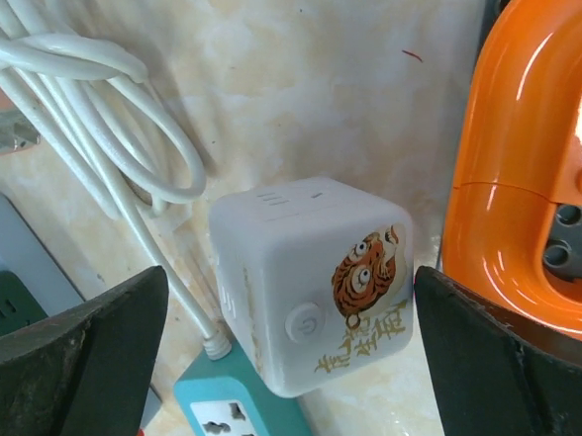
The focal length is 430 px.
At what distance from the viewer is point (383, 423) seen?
221mm

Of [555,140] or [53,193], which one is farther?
[53,193]

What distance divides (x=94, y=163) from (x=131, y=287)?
93mm

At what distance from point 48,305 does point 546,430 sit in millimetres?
262

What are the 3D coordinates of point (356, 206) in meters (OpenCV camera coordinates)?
(0.022, -0.004, 0.140)

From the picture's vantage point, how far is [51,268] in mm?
267

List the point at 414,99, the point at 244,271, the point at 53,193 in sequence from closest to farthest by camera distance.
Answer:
1. the point at 244,271
2. the point at 414,99
3. the point at 53,193

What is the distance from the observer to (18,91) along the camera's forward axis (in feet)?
0.567

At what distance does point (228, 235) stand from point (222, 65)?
0.085 m

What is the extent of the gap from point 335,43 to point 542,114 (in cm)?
8.0

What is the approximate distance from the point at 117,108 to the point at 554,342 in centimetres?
20.8

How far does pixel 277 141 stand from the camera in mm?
189

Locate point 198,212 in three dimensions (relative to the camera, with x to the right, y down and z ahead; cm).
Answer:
(-4.7, -0.3, 21.9)

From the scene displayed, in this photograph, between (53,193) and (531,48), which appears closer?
(531,48)

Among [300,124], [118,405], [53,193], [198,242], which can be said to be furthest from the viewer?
[53,193]

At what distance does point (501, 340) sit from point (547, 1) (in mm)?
93

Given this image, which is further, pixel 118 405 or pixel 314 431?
pixel 314 431

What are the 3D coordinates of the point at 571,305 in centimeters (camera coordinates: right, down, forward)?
(9.4, 2.9, 13.9)

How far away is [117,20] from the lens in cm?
19.8

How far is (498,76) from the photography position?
125mm

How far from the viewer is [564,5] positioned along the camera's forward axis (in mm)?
112

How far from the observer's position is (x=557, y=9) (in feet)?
0.372

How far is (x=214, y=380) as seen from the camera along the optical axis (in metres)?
0.212
